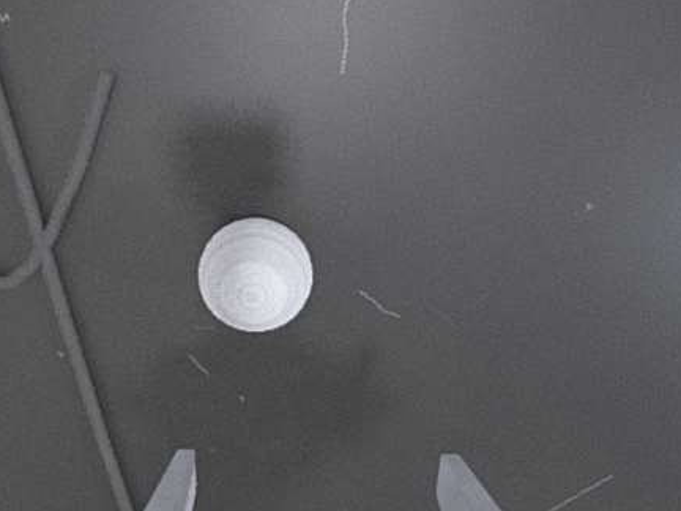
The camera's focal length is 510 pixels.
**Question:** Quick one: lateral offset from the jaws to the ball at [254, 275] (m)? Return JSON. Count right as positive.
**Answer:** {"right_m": -0.019}

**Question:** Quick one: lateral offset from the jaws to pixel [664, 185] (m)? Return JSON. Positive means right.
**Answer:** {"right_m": 0.143}

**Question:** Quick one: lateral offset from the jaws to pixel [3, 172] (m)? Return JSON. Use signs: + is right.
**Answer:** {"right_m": -0.120}

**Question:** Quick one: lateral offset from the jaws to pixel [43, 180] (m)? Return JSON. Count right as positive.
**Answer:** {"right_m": -0.105}

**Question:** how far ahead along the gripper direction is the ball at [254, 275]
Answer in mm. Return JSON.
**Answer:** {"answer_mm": 50}

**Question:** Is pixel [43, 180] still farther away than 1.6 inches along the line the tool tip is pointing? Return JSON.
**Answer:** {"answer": true}

